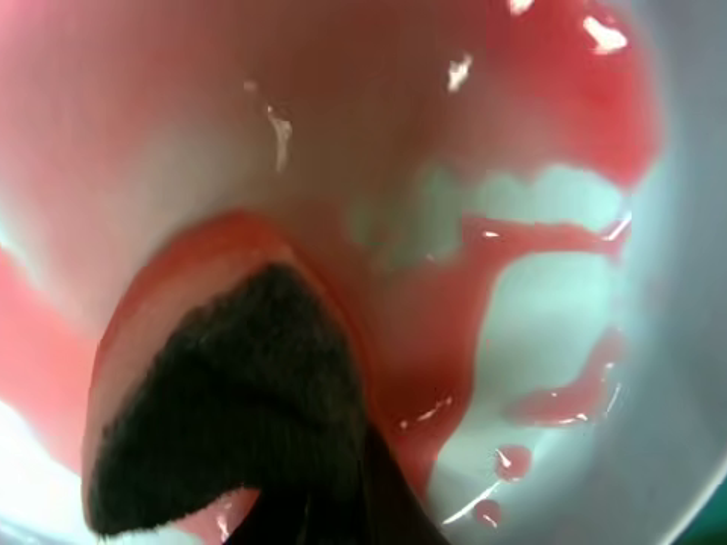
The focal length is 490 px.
Q1. Camera distance of the sauce-soaked sponge located at <235, 417>?
A1. 80 millimeters

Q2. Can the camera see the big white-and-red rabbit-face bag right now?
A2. no

Q3. Give me the depth of the spot at pixel <296, 197>.
A3. 83 millimeters

Q4. depth of the spot at pixel <626, 29>
A4. 76 millimeters

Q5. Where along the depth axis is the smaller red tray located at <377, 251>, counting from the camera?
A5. I can't answer that: there isn't a smaller red tray in the photo.

